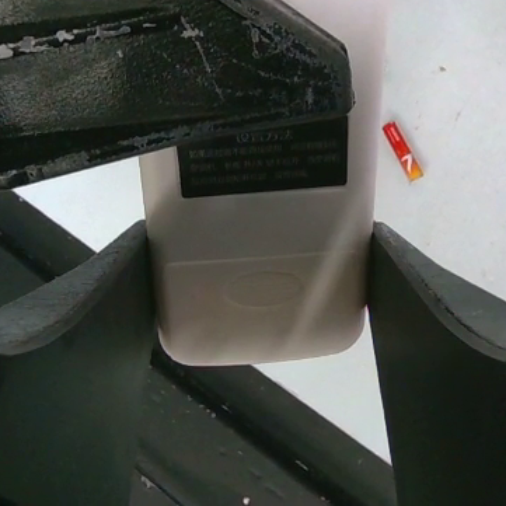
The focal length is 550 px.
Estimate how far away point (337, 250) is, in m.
0.125
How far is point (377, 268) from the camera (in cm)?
12.7
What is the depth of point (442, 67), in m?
0.390
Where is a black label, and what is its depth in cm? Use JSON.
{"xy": [264, 160], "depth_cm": 11.5}
